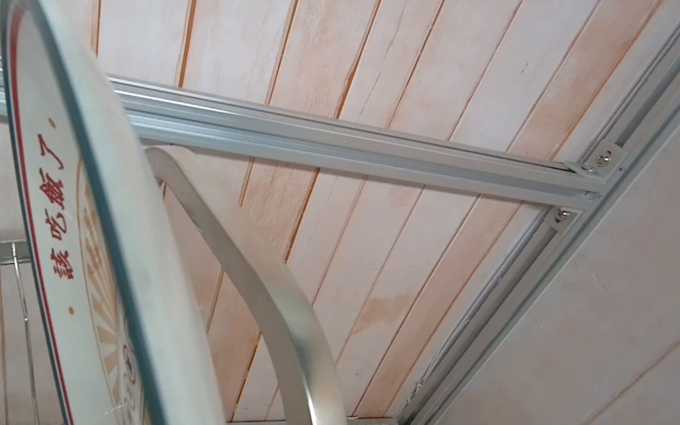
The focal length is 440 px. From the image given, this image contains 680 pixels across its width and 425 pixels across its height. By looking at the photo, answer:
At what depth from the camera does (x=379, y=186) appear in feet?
1.523

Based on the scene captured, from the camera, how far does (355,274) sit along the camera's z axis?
51.5cm

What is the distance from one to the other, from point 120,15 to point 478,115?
32.8cm

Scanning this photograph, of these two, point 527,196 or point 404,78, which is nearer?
point 404,78

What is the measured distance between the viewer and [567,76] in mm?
477

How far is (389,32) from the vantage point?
1.283 feet

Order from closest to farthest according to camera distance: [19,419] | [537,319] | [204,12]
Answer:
[204,12] → [19,419] → [537,319]

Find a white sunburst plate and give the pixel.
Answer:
[99, 316]

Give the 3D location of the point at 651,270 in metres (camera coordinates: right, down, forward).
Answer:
(0.282, 0.056, 0.500)

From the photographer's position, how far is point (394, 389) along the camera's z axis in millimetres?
654

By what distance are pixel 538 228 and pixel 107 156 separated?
0.552 metres

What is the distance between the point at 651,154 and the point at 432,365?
33.0 cm

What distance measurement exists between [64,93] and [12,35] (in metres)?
0.071

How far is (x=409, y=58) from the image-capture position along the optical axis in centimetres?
40.9

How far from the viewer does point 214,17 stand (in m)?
0.328

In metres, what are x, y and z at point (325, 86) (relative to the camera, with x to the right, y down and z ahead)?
(-0.017, -0.098, 0.392)

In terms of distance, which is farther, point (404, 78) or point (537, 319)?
point (537, 319)

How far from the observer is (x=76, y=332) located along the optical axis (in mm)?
154
